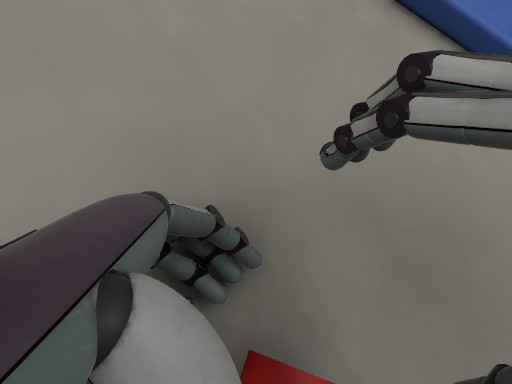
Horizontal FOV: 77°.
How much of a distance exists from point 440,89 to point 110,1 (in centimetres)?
26.7

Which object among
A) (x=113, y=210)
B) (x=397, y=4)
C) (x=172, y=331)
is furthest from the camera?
(x=397, y=4)

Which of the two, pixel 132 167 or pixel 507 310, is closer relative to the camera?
pixel 132 167

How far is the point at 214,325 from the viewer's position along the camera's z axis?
21.6 cm

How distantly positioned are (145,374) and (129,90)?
0.224 metres

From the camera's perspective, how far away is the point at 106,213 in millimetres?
96

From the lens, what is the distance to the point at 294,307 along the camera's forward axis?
23.9 cm

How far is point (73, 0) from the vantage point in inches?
10.00

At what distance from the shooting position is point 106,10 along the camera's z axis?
0.858 feet

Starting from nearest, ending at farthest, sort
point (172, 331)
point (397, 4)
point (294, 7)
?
point (172, 331), point (294, 7), point (397, 4)

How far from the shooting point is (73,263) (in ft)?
0.237

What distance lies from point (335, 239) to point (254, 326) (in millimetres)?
98

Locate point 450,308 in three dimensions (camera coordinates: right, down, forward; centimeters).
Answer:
(17.6, 10.6, 28.9)

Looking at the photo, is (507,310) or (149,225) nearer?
(149,225)

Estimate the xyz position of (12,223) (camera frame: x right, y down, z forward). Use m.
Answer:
(-0.148, 0.019, 0.194)

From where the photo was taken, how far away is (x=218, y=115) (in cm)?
26.8

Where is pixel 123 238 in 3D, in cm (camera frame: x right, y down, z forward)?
(-3.8, 1.3, 9.1)

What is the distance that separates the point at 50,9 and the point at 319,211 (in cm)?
26.5

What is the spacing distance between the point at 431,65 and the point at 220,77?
192 mm

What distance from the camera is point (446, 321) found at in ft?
0.930

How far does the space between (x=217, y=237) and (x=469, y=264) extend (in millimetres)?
270

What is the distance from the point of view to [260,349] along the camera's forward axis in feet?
0.725

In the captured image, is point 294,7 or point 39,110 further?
point 294,7
